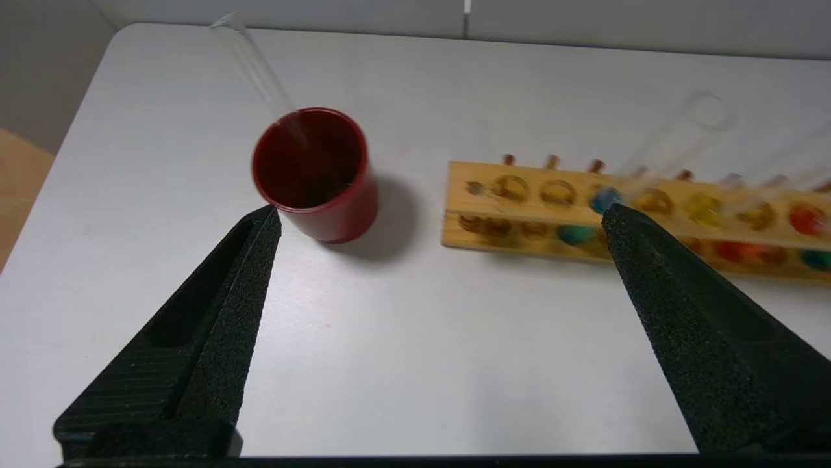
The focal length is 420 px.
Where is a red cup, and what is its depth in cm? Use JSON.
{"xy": [310, 161], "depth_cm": 34.5}
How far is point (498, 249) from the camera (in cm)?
34.3
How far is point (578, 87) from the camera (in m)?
0.400
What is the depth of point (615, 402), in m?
0.308
